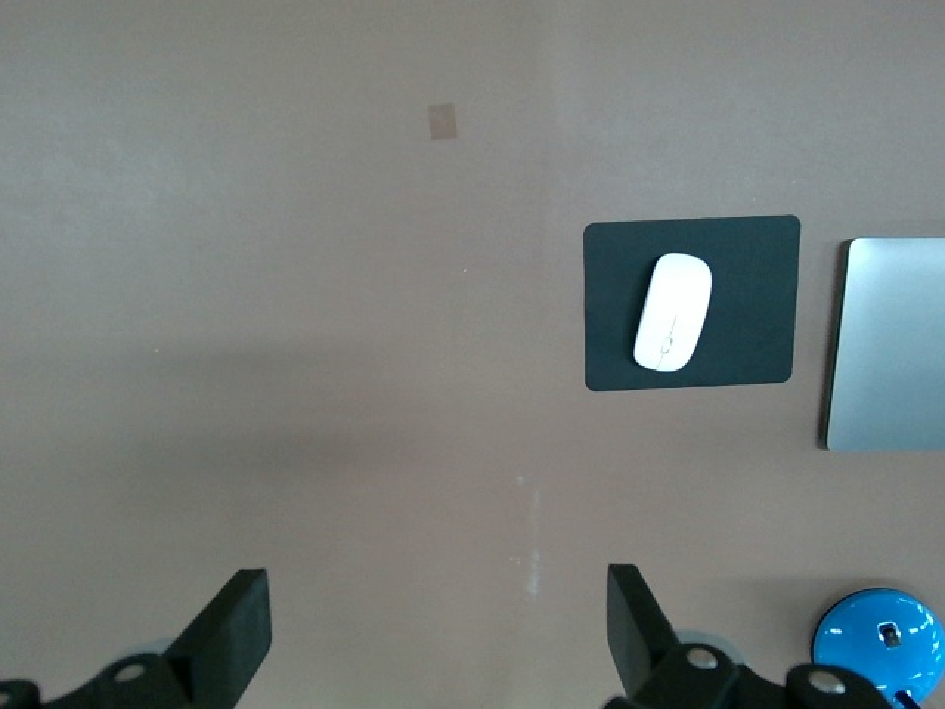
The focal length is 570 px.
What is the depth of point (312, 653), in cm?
61.0
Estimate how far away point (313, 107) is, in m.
0.508
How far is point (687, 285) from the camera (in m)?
0.525
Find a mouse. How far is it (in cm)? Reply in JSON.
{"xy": [681, 284], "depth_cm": 52.5}
